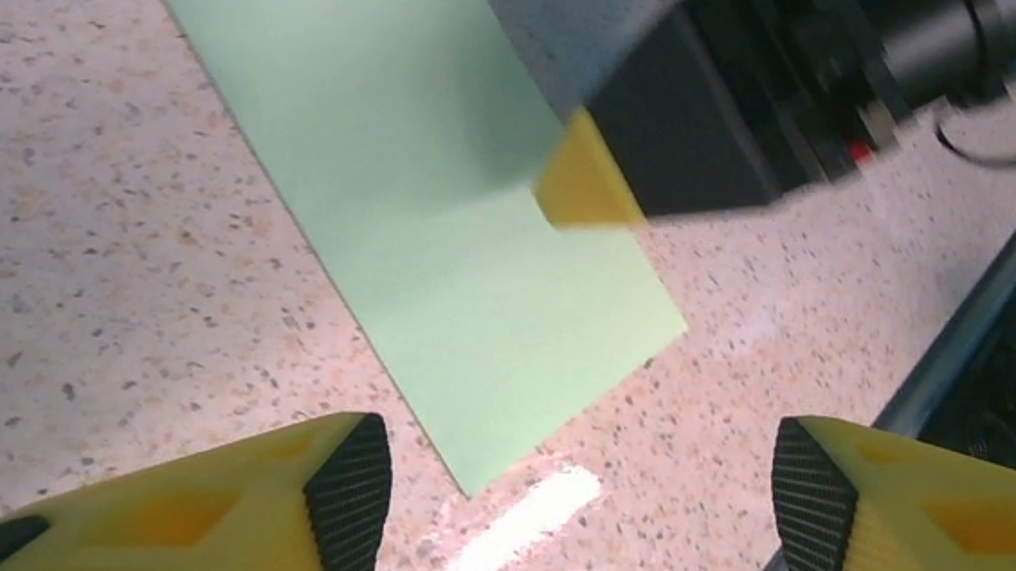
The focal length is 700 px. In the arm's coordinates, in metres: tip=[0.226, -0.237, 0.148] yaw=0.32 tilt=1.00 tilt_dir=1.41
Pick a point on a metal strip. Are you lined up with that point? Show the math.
Metal strip: pixel (961, 334)
Where the gripper would land if lowered vertically: (301, 453)
Gap right in the picture ≈ 0.372 m
Gap up in the picture ≈ 0.071 m
Picture right, in the arm's axes = (cos(yaw), sin(yaw)) = (cos(0.32), sin(0.32)) = (0.949, 0.315)
Picture up, in the arm's axes = (-sin(yaw), cos(yaw)) = (-0.315, 0.949)
Move = gap right * picture right + gap up * picture up = 0.372 * (0.949, 0.315) + 0.071 * (-0.315, 0.949) = (0.331, 0.185) m
New position = tip + move = (0.226, -0.237) + (0.331, 0.185) = (0.557, -0.052) m
Length of the move = sqrt(0.331^2 + 0.185^2) = 0.379 m
Lined up (within 0.02 m)? 0.379 >= 0.02, so no
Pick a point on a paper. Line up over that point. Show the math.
Paper: pixel (400, 139)
Where the gripper would land if lowered vertically: (301, 453)
Gap right in the picture ≈ 0.018 m
Gap up in the picture ≈ 0.103 m
Picture right, in the arm's axes = (cos(yaw), sin(yaw)) = (cos(0.32), sin(0.32)) = (0.949, 0.315)
Picture up, in the arm's axes = (-sin(yaw), cos(yaw)) = (-0.315, 0.949)
Move = gap right * picture right + gap up * picture up = 0.018 * (0.949, 0.315) + 0.103 * (-0.315, 0.949) = (-0.015, 0.103) m
New position = tip + move = (0.226, -0.237) + (-0.015, 0.103) = (0.211, -0.134) m
Length of the move = sqrt((-0.015)^2 + 0.103^2) = 0.104 m
Already lined up (within 0.02 m)? 0.104 >= 0.02, so no
